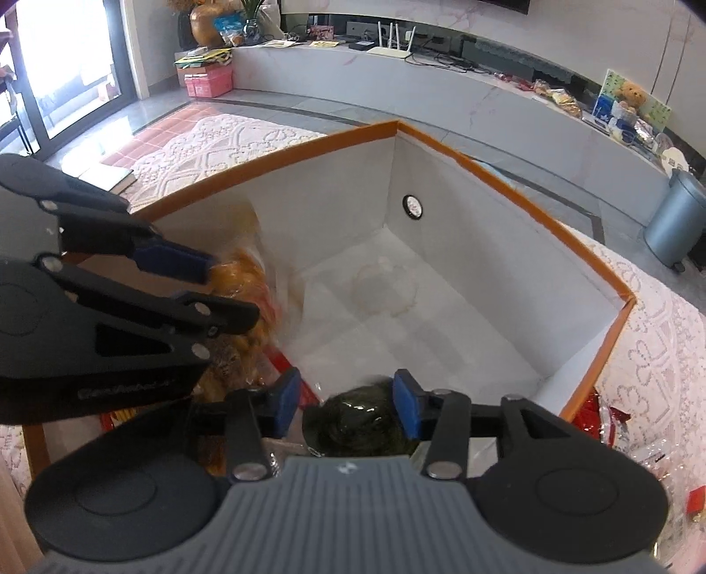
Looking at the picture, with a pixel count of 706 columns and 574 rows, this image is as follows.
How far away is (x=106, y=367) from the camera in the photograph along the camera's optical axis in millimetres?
61

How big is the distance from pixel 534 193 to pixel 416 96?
70.4 cm

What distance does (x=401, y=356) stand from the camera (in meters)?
0.235

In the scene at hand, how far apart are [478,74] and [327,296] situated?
1.499 metres

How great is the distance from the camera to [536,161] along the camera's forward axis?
1.241m

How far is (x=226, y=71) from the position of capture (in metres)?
1.570

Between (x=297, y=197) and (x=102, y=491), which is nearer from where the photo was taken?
(x=102, y=491)

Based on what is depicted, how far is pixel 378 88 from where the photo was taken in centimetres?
137.4

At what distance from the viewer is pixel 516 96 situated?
1.079 metres

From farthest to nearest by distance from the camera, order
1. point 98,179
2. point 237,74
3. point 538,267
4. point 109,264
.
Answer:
point 237,74 → point 98,179 → point 538,267 → point 109,264

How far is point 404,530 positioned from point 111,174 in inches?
20.88

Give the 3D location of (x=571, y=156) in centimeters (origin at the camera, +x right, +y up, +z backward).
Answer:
(98.5, 62.2, -111.6)

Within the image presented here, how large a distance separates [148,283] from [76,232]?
0.290ft

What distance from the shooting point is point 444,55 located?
50.56 inches

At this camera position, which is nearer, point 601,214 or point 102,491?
point 102,491

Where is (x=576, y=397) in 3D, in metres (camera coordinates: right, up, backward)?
(0.090, -0.040, -0.103)

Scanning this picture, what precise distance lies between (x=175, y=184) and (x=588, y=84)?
177.4 centimetres

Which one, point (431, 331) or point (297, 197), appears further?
point (431, 331)

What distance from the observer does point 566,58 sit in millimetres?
966

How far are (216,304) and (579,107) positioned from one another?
169.2 centimetres

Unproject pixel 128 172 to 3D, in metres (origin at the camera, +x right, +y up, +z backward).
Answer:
(-0.310, 0.175, -0.366)

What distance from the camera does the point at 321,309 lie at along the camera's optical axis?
0.258 m

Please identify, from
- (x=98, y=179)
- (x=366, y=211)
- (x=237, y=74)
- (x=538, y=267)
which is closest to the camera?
(x=538, y=267)
